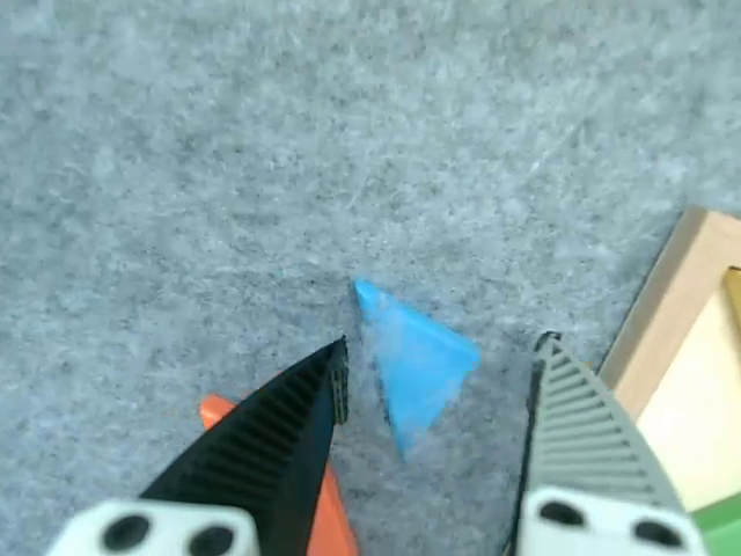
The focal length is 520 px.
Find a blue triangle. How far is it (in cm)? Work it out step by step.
Pixel: (425, 359)
Edge pixels: (378, 368), (468, 339)
Apparent size = sqrt((468 - 378)^2 + (368 - 339)^2) = 95 px
Actual size ≈ 2.4 cm
Distance = focal length * actual size / apparent size = 520 * 2.4 / 95 = 13.1 cm
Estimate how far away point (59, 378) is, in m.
0.135
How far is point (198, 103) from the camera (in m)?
0.114
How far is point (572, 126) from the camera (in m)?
0.116
